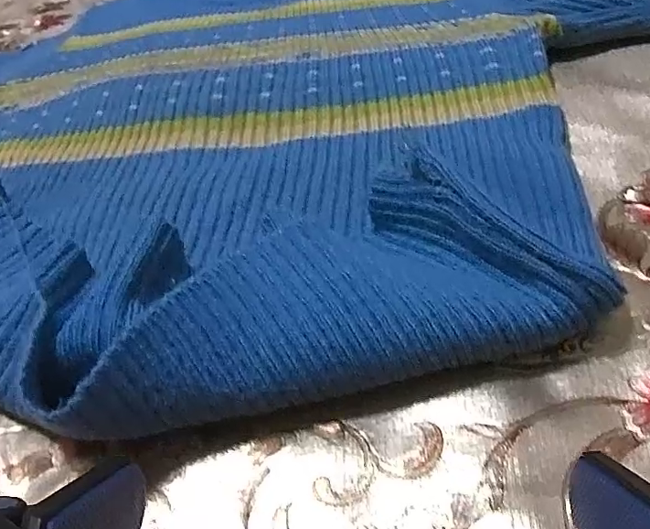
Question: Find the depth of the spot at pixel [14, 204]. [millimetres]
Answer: Close to 303mm.

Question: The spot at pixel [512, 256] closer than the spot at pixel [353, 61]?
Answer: yes

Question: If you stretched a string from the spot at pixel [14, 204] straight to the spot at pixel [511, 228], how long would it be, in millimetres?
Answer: It's about 230mm.

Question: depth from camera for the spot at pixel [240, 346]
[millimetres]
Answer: 189mm.

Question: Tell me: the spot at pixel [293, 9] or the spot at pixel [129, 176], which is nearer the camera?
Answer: The spot at pixel [129, 176], by the look of it.

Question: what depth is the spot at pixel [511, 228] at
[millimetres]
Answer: 202mm, roughly.

